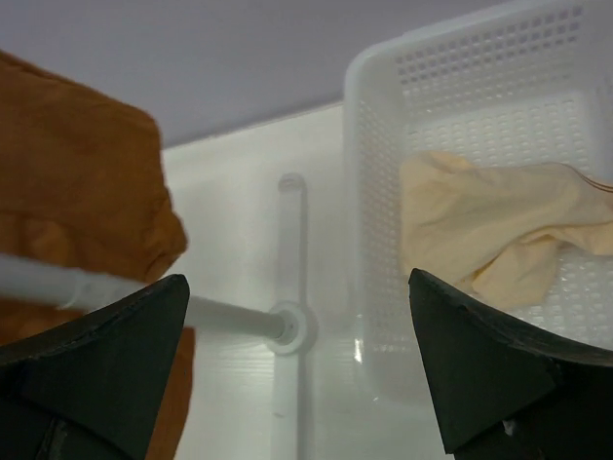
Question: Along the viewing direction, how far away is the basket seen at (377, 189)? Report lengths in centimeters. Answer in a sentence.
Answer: From where the picture was taken, the basket seen at (377, 189) is about 37.2 centimeters away.

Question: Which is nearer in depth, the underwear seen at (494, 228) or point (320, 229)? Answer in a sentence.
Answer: Depth-wise, of the underwear seen at (494, 228) and point (320, 229), the nearer is the underwear seen at (494, 228).

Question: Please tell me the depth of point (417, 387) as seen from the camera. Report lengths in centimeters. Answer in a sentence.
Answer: The estimated depth of point (417, 387) from the camera is 31.4 centimeters.

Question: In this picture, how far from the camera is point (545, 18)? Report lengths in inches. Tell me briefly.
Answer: The depth of point (545, 18) is 13.0 inches.

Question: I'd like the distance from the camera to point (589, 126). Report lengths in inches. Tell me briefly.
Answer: The range from the camera to point (589, 126) is 14.6 inches.

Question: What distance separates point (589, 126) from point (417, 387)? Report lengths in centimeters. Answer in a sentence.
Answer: A straight line from point (589, 126) to point (417, 387) would be 30.2 centimeters long.

